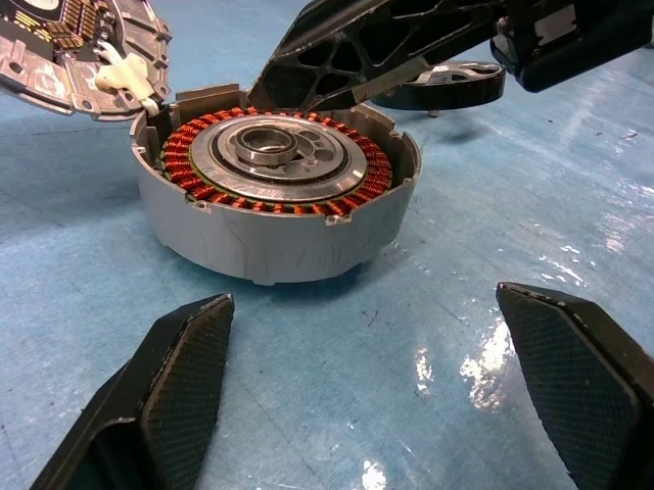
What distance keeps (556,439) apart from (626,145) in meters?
0.292

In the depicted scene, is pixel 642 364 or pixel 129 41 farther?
pixel 129 41

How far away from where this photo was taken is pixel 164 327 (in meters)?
0.079

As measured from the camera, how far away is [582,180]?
0.231m

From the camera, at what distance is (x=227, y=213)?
0.341 feet

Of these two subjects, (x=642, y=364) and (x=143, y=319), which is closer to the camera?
(x=642, y=364)

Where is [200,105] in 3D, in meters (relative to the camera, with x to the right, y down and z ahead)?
(-0.047, -0.053, 0.148)

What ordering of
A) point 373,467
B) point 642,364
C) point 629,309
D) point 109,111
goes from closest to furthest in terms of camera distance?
point 642,364
point 373,467
point 109,111
point 629,309

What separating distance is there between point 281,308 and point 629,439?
0.088m

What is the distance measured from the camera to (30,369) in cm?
9.8

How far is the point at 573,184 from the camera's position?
22.4 cm

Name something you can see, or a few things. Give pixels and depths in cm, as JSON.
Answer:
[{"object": "squat round silver motor housing", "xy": [273, 199], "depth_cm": 11.3}]

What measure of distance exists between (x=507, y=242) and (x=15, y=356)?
0.173 meters

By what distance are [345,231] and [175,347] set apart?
5.6cm

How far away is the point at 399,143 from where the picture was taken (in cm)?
15.0

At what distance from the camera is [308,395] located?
0.343ft

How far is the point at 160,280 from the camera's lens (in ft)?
0.410

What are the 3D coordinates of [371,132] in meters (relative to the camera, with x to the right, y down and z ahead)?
(0.017, -0.046, 0.160)
